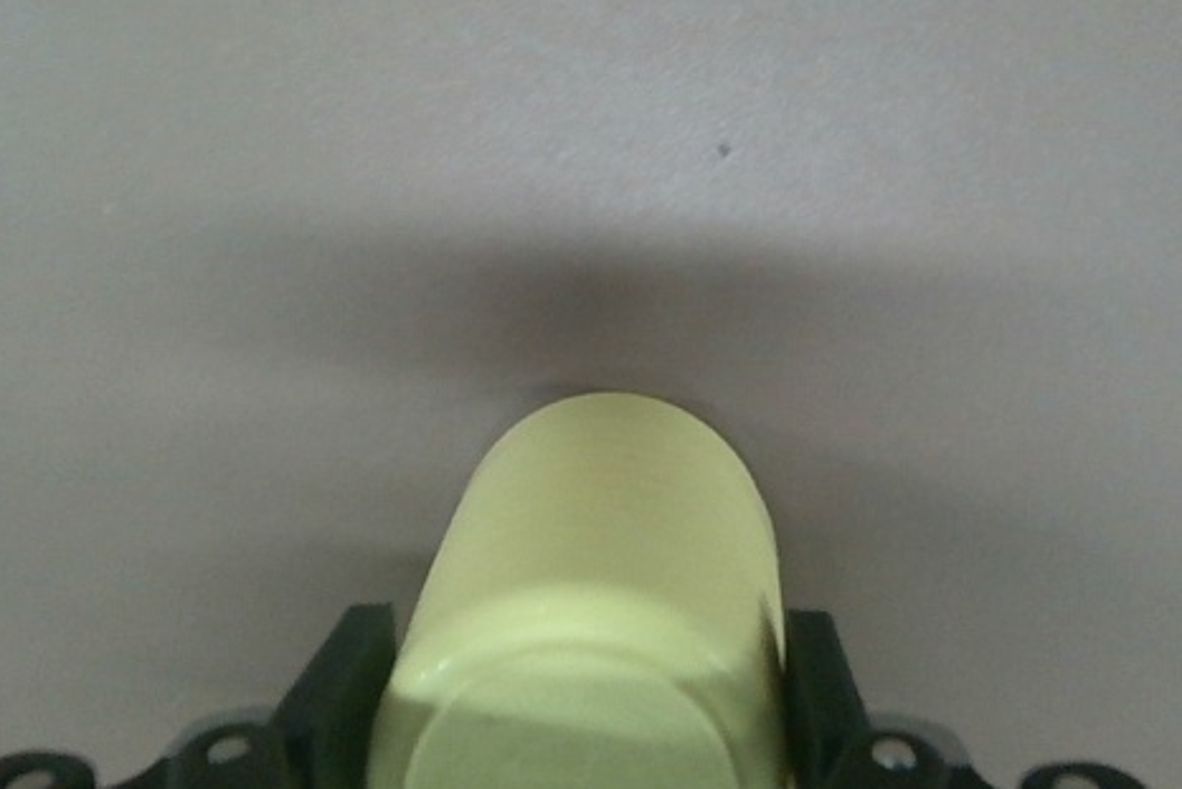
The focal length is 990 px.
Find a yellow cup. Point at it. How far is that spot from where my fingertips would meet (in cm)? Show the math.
Where the fingertips would meet: at (596, 658), depth ≈ 16.4 cm
Yellow cup: at (579, 739), depth ≈ 12.5 cm
Forward = object depth - fingertip depth = 12.5 - 16.4 = -3.9 cm
Right of the fingertips ≈ 0.0 cm
Down from the fingertips ≈ -0.4 cm
Straight-line distance = sqrt(forward^2 + right^2 + down^2) = sqrt((-3.9)^2 + 0.0^2 + (-0.4)^2) = 3.9 cm
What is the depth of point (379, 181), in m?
0.21
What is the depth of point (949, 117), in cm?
20.6
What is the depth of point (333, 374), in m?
0.21
